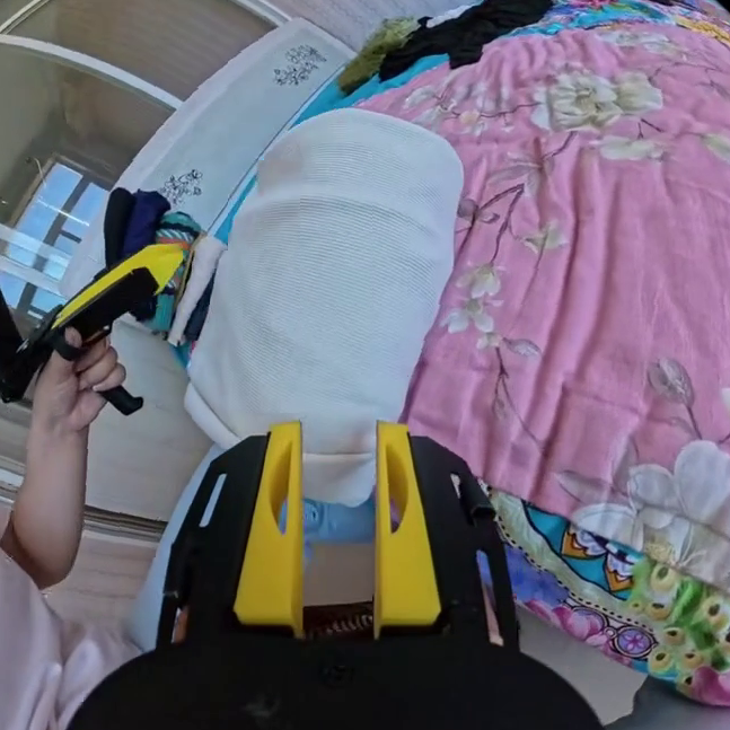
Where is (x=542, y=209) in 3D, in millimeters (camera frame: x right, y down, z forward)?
(144, -132, 224)

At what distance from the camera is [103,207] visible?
0.871 meters

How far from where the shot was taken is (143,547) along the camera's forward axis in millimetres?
1179

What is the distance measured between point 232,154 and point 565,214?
139.0 centimetres

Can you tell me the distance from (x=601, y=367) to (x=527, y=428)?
58 millimetres

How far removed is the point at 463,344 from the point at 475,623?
7.55 inches

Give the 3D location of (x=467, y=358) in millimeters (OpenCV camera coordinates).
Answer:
(71, -6, 215)

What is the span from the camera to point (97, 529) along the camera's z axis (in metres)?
1.081

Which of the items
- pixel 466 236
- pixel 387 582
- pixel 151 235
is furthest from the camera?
pixel 151 235

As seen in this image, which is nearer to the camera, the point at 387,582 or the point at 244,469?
the point at 387,582

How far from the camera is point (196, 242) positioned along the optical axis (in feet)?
2.491

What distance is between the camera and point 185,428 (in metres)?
1.376

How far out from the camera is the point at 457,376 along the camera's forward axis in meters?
0.215

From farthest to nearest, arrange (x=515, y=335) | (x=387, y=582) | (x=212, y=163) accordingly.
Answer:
(x=212, y=163)
(x=515, y=335)
(x=387, y=582)

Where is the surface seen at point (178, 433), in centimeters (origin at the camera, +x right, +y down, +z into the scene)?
(-92.3, 31.3, 135.8)

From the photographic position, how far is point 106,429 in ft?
3.693

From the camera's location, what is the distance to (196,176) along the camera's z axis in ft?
3.480

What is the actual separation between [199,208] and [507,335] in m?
1.314

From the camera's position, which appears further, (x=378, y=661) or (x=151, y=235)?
(x=151, y=235)

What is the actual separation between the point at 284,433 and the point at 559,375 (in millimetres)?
161

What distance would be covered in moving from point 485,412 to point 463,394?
0.020 metres

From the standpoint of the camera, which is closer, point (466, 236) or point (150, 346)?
point (466, 236)

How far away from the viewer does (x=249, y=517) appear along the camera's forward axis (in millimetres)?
70
